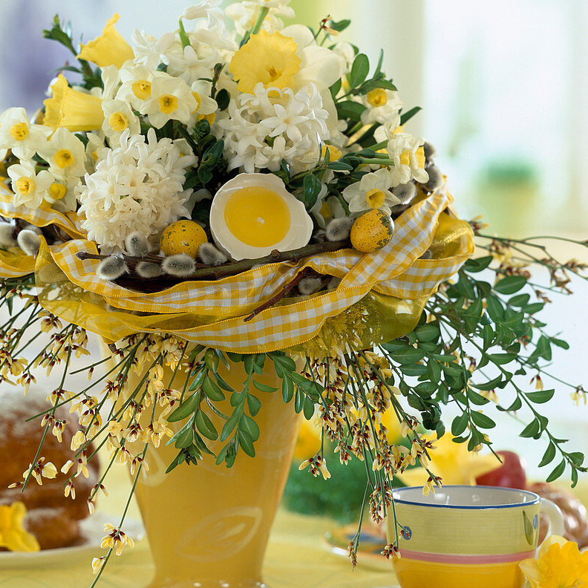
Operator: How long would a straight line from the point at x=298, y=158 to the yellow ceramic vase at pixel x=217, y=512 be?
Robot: 8.9 in.
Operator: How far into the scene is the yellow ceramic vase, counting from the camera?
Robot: 31.8 in.
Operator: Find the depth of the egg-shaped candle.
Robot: 29.1 in.
